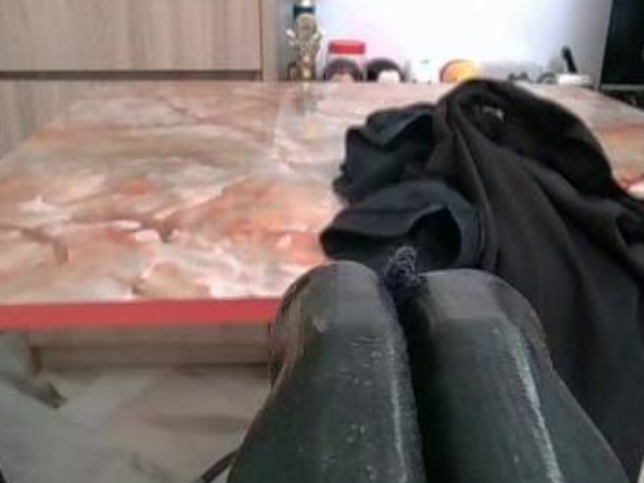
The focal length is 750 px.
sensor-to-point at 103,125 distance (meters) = 0.921
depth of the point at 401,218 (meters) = 0.511
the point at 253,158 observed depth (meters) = 0.780
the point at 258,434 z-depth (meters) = 0.066
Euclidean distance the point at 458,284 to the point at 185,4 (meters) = 1.401
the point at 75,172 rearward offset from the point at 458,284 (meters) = 0.643
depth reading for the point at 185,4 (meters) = 1.383
